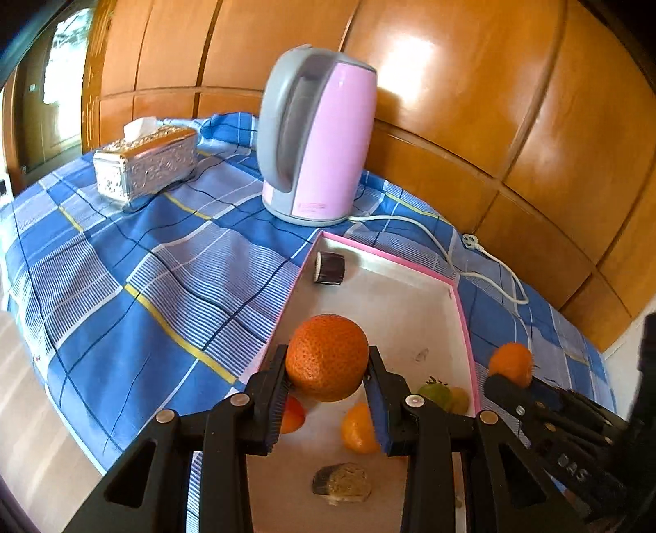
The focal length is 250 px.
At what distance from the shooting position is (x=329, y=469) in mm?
132

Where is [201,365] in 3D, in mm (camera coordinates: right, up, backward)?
(-97, -63, -172)

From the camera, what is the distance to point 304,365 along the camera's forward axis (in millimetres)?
94

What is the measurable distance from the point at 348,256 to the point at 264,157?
155mm

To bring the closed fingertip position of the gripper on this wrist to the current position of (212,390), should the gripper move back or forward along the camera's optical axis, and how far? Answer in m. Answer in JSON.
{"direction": "forward", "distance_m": 0.032}

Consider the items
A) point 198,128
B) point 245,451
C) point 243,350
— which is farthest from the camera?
point 198,128

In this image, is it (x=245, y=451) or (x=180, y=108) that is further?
(x=180, y=108)

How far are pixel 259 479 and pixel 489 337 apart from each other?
33.2 cm

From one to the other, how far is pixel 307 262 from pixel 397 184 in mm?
338

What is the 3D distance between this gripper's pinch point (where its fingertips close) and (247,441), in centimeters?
7.4

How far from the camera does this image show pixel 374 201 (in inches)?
18.89

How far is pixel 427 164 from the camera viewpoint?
1.424ft

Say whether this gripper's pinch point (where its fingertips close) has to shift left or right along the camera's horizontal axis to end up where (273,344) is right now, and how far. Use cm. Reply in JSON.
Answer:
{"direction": "left", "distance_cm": 3.9}

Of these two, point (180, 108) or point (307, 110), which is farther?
point (180, 108)

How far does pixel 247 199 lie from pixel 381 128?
0.302m

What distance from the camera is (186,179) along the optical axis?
0.377 meters

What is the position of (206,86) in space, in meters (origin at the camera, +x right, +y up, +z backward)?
(-0.320, 0.533, -0.457)

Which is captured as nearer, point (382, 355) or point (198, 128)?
point (382, 355)

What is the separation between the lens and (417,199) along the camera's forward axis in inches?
18.70

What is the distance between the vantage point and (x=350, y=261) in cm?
31.1

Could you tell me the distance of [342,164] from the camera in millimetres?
300

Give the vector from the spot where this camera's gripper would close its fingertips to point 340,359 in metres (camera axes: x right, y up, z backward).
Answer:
(0.006, 0.006, 0.035)

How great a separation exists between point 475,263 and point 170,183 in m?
0.576

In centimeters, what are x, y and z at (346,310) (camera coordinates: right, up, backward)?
(2.2, -2.6, -25.7)

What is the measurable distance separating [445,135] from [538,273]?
0.395 m

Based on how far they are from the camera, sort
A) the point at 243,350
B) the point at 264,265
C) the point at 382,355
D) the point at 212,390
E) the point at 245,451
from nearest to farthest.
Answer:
the point at 245,451, the point at 212,390, the point at 243,350, the point at 382,355, the point at 264,265

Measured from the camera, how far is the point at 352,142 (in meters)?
0.283
